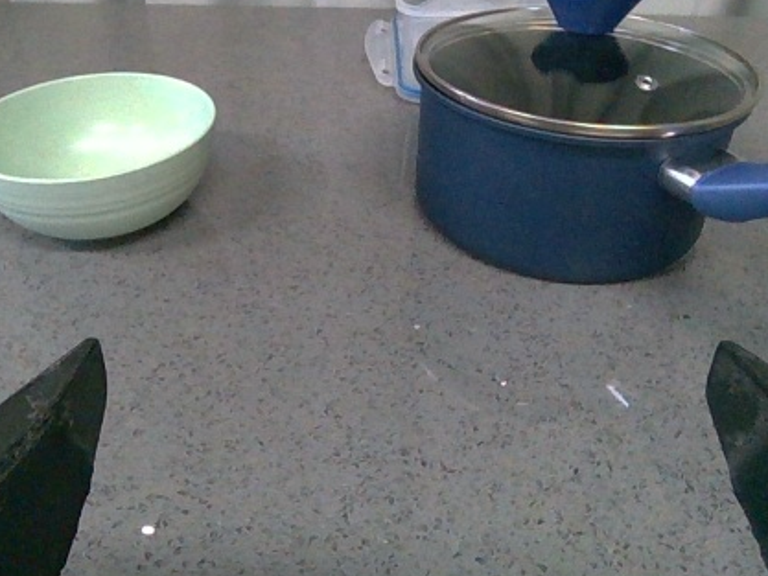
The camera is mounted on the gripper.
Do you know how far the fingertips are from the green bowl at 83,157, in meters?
roughly 0.385 meters
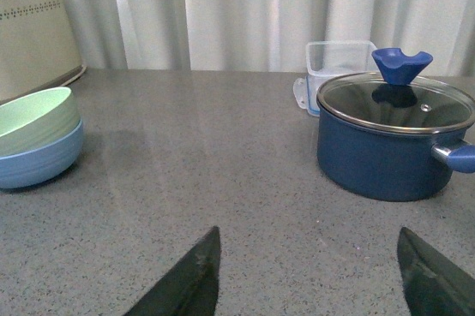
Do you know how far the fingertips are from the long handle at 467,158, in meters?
roughly 0.249 meters
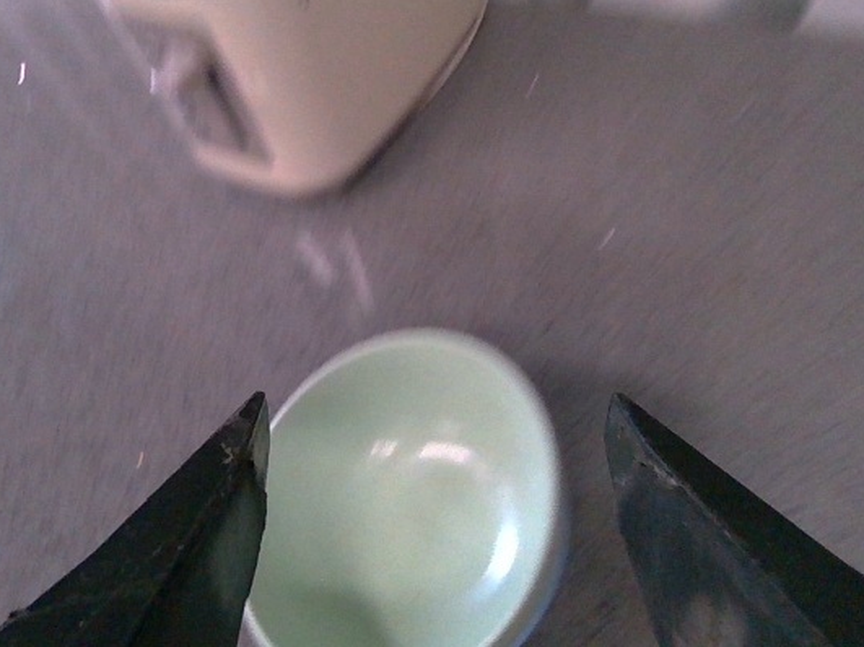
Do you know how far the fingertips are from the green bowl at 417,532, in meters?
roughly 0.226 meters
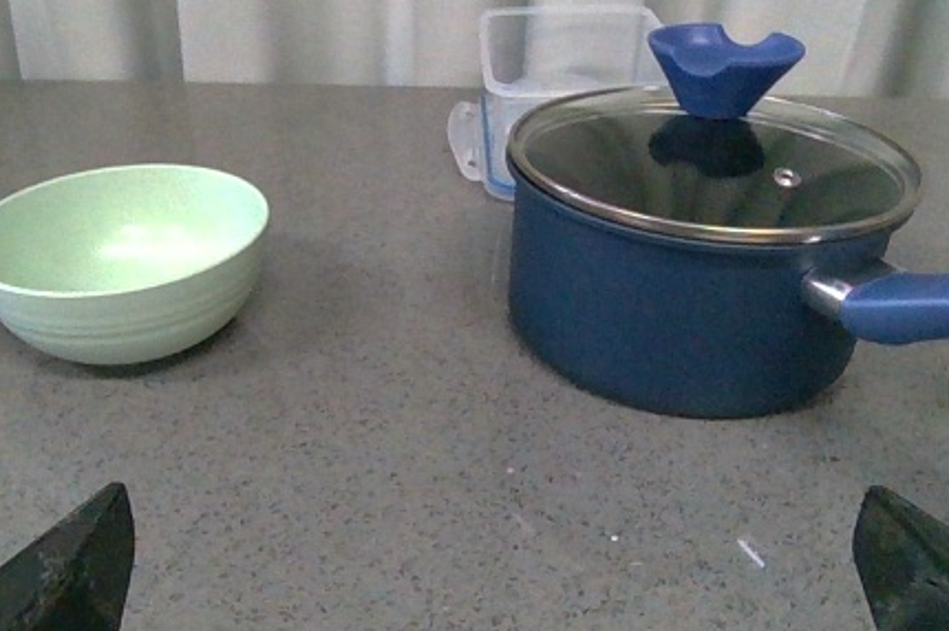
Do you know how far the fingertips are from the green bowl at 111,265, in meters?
roughly 0.385 meters
